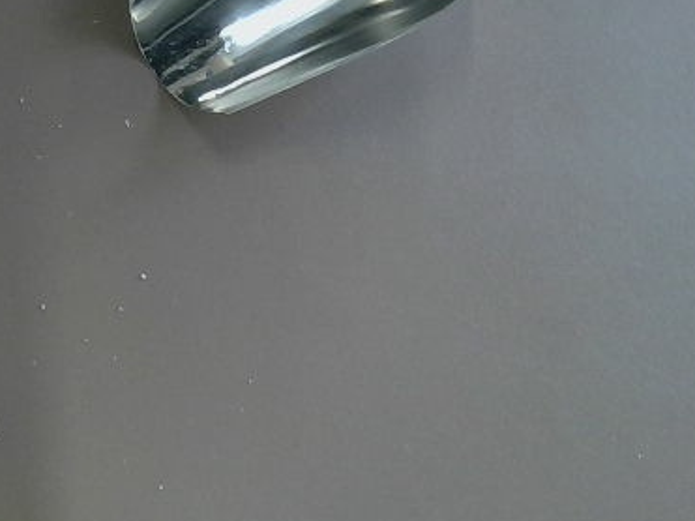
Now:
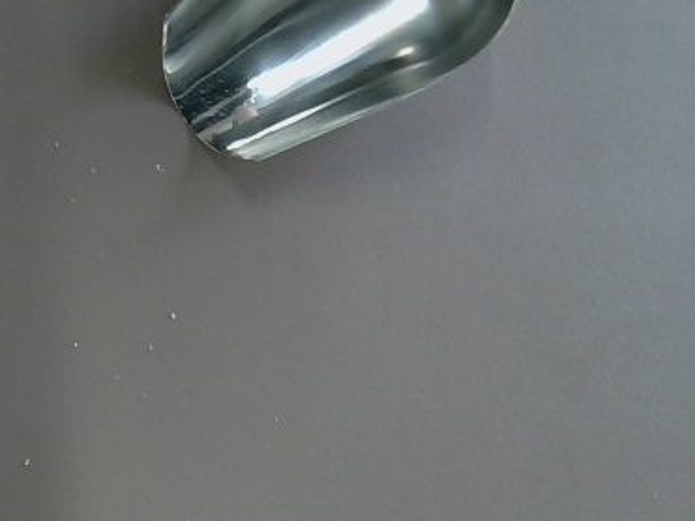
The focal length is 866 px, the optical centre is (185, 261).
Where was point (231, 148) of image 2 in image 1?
[202, 101]
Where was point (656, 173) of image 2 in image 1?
[642, 126]
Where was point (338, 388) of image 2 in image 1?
[313, 350]
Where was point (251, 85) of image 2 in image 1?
[224, 34]
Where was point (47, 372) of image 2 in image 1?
[14, 334]
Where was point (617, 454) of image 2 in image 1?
[600, 415]
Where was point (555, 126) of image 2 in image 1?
[538, 78]
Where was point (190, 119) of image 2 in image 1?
[159, 71]
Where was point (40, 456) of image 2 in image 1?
[7, 421]
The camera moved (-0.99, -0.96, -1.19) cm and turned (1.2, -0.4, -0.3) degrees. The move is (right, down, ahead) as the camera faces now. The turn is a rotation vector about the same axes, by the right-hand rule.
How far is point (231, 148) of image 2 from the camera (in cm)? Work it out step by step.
Match in image 1: (202, 101)
Lens distortion: small
Corrected for the turn = (202, 101) rotated by (-1.2, 0.4, 0.3) degrees = (209, 120)
Shift in y = 120 - 148 = -28 px
Pixels from centre = 120 - 261 = -141 px
Depth = (focal length * move down - pixels from centre * move ahead) / shift = (866 * (-0.96) - (-141) * (-1.19)) / (-28) = (-831.36 - 167.79) / (-28) = -999.15 / (-28) = 35.7 cm
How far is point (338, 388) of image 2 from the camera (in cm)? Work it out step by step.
Match in image 1: (313, 350)
Lens distortion: small
Corrected for the turn = (313, 350) rotated by (-1.2, 0.4, 0.3) degrees = (319, 369)
Shift in x = 319 - 338 = -19 px
Pixels from centre = 319 - 185 = 134 px
Depth = (focal length * move right - pixels from centre * move ahead) / shift = (866 * (-0.99) - 134 * (-1.19)) / (-19) = (-857.34 - (-159.46)) / (-19) = -697.88 / (-19) = 36.7 cm
